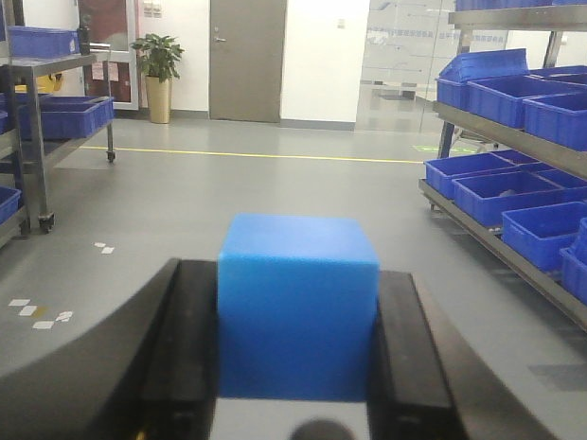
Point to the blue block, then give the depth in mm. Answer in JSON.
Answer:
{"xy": [297, 319], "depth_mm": 95}

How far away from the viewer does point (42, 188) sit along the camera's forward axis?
2368 mm

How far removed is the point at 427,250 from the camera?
2.591m

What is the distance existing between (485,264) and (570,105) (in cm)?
86.7

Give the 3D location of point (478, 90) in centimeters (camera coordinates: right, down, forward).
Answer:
(94.6, -66.5, 239.2)

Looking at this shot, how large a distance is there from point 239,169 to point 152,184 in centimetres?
72.2

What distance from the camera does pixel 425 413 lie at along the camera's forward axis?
7.4 centimetres

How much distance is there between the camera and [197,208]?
290.7cm

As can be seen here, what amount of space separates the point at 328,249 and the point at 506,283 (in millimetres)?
2454

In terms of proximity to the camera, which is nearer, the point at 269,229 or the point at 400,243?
the point at 269,229

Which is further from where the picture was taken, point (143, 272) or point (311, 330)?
point (143, 272)

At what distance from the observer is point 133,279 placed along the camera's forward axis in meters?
2.084

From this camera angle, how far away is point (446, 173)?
2.918m

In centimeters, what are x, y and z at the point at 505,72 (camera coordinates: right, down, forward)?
(116.2, -81.4, 257.1)

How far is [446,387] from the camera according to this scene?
7.7cm

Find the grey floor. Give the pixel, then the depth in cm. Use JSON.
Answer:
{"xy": [277, 186], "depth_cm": 341.0}

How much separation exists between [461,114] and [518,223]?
733mm

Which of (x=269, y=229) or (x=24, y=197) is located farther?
(x=24, y=197)

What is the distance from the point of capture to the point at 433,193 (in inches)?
113.82
